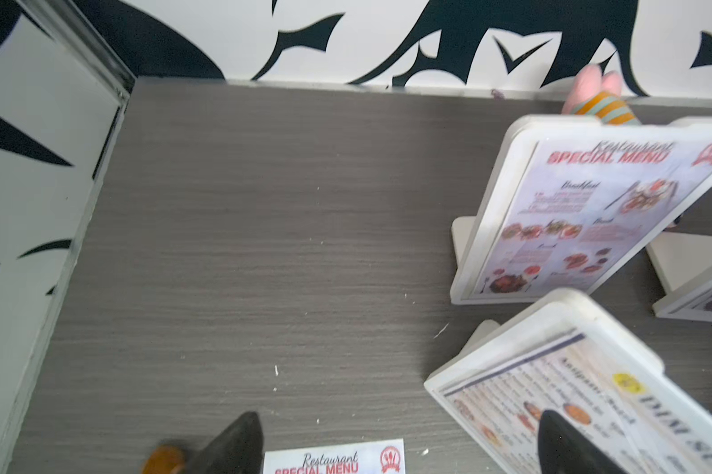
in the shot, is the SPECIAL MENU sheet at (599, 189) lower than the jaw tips No.
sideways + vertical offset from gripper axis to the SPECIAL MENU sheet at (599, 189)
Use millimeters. It's 155 mm right and 29 mm up.
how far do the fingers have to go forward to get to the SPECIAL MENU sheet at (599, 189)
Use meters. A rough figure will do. 0.16 m or so.
